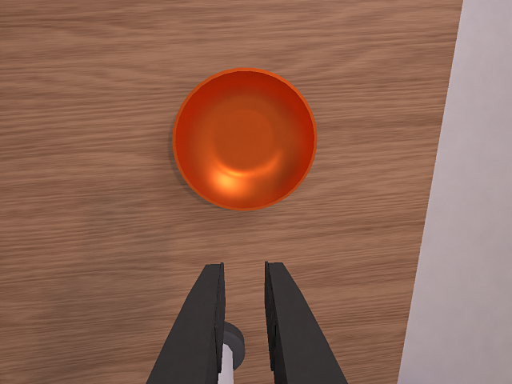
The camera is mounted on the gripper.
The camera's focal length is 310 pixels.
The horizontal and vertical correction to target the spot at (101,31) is 12.9 cm to the left and 8.8 cm up.
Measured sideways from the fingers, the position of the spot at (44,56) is 18.4 cm to the left.
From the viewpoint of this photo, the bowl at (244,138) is 33.6 cm away.
